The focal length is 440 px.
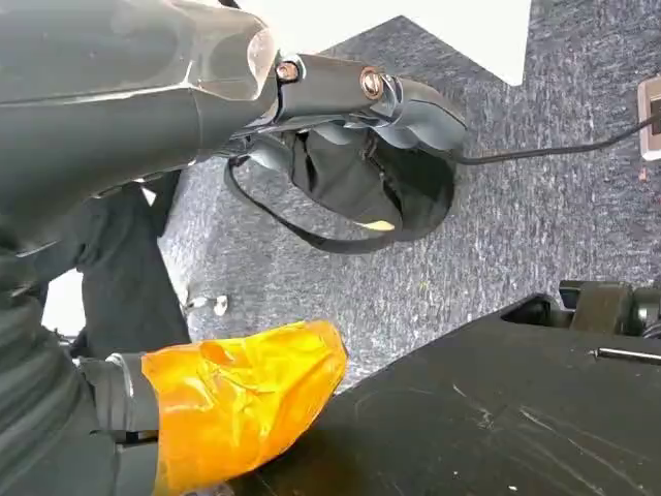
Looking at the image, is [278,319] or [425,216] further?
[278,319]

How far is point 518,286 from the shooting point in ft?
0.905

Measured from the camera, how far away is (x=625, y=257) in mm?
240

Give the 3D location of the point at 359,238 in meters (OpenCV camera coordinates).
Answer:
(0.024, -0.008, 0.356)

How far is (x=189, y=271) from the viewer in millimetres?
571

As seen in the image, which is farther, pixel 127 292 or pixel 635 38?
pixel 127 292

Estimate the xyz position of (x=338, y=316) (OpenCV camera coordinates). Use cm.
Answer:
(0.7, 5.7, 36.7)

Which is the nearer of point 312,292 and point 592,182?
point 592,182

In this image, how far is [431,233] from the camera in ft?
1.087

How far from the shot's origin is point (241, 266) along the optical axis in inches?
19.24

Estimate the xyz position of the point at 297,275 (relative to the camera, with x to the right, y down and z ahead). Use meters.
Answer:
(-0.030, 0.026, 0.417)

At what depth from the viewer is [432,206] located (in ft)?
1.016

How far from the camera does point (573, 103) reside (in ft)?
0.958

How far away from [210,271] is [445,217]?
312 millimetres

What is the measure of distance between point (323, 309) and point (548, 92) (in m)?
0.240

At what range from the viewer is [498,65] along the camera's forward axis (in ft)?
1.039

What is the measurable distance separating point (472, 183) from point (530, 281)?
87 mm

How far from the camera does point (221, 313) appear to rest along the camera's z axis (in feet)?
1.599

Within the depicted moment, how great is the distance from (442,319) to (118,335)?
0.265 meters

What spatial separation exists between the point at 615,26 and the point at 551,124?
77 millimetres

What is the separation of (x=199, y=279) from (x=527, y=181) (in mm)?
392
